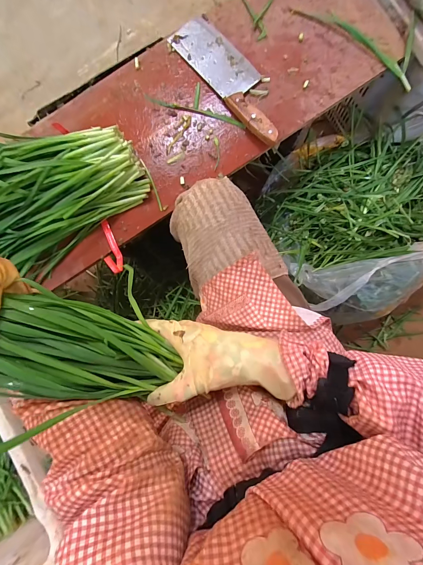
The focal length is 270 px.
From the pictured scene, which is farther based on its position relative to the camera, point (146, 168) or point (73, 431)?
point (146, 168)

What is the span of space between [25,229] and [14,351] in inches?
11.85

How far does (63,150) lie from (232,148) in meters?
0.277

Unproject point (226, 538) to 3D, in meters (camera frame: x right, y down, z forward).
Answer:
(0.011, 0.180, 0.188)

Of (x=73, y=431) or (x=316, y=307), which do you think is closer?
(x=73, y=431)

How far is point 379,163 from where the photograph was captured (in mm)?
614

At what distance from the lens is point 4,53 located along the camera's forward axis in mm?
900

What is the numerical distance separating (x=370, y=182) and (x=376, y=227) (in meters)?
0.109

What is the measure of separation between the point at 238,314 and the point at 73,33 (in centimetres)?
114.9

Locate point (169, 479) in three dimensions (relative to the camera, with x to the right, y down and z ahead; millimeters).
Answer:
(-38, 177, 242)

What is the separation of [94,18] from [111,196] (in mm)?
910

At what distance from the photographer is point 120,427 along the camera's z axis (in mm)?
253

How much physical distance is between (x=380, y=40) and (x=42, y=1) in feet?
3.645

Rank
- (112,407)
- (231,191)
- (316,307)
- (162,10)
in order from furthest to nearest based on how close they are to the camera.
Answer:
1. (162,10)
2. (316,307)
3. (231,191)
4. (112,407)

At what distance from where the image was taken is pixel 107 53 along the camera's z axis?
0.890m

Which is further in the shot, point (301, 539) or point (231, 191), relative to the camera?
point (231, 191)

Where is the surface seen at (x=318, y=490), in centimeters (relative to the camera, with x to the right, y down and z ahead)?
(7.9, 15.2, 19.6)

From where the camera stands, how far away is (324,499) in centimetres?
18.7

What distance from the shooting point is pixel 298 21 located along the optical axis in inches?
19.04

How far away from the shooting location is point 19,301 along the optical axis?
0.756 feet

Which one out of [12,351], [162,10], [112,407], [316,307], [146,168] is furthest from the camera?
[162,10]

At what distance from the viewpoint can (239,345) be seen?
297 mm

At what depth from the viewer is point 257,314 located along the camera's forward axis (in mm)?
354
